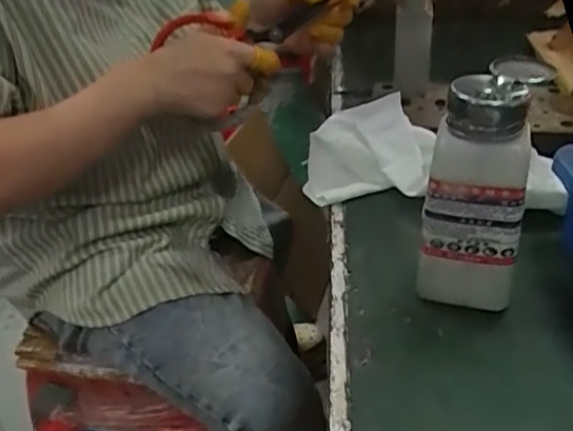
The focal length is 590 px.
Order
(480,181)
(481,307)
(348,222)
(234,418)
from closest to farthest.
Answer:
1. (480,181)
2. (481,307)
3. (348,222)
4. (234,418)

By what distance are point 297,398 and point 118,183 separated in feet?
0.84

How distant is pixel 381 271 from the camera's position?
376 millimetres

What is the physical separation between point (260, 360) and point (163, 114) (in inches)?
9.12

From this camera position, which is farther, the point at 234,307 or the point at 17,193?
the point at 234,307

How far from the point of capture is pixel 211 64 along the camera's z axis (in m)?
0.49

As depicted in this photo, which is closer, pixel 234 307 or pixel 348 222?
pixel 348 222

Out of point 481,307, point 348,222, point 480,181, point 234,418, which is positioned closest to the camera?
point 480,181

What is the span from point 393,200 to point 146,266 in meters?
0.28

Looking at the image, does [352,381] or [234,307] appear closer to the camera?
[352,381]

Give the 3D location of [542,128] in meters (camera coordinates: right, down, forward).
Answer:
(0.207, -0.070, 0.481)

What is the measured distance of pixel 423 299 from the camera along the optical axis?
0.35 metres

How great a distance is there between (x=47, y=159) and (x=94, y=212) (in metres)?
0.12

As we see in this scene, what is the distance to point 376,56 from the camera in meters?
0.86

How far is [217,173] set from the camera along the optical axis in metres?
0.69

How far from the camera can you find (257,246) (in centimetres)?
82.7

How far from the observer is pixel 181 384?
53.2 centimetres

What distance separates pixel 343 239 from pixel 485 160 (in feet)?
0.45

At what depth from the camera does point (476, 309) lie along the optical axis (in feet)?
1.11

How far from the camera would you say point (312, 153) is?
0.46m

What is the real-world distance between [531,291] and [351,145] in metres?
0.17

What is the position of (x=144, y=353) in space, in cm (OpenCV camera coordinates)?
(-13.5, 13.1, 55.8)

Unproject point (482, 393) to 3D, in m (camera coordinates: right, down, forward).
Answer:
(0.095, 0.086, 0.286)
